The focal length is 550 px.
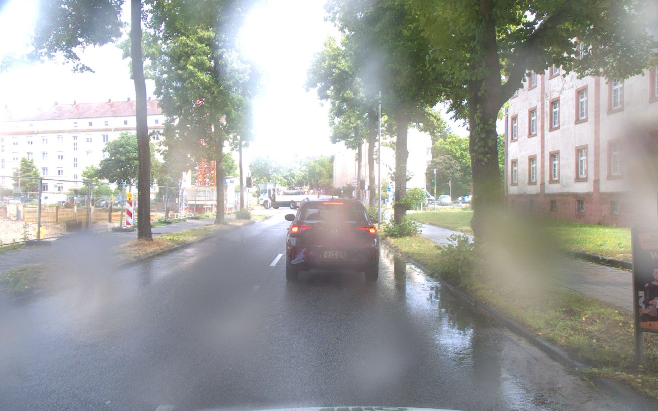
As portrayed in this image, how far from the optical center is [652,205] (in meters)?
25.7

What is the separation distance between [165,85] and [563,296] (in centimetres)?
2456

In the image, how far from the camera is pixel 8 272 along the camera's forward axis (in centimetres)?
1113

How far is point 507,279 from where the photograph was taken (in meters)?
9.21

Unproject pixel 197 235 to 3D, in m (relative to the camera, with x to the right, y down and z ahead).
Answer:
(-5.45, 1.27, 22.07)

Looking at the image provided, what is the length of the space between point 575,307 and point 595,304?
41cm

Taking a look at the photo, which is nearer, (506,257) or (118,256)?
(506,257)

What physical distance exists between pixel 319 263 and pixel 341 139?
121 feet

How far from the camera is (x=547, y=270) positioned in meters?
11.3

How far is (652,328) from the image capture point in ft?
16.0

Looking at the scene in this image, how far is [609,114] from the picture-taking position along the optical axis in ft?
96.8

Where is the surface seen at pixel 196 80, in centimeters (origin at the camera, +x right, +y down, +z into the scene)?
(-657, -554, 2637)

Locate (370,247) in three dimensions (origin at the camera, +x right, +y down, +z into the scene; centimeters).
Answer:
(64, 78, 991)

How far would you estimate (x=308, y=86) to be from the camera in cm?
3344

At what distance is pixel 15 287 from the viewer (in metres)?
9.40

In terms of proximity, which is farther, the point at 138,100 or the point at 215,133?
the point at 215,133

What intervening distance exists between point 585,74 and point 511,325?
28.7 ft

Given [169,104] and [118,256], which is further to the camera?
[169,104]

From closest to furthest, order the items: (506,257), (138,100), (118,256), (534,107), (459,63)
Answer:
1. (506,257)
2. (459,63)
3. (118,256)
4. (138,100)
5. (534,107)

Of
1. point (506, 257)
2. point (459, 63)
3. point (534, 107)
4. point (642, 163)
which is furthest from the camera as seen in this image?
point (534, 107)

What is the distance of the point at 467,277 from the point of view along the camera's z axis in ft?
31.3

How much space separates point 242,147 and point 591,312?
106 ft

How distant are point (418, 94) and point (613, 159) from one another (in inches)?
575
